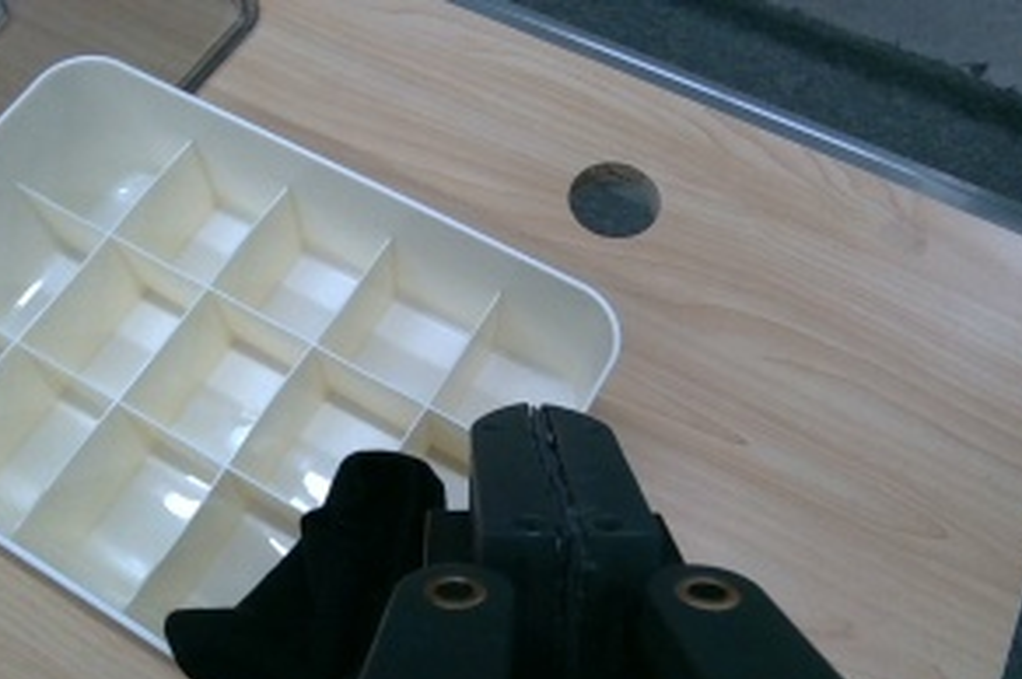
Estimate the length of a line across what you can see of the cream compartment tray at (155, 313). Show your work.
Real span ≈ 21.2 cm
Edge pixels: (50, 573), (324, 159)
Span in the image = √((324 − 50)² + (573 − 159)²) = 496 px
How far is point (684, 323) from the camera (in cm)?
38.2
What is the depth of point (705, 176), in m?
0.41
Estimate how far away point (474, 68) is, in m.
0.44
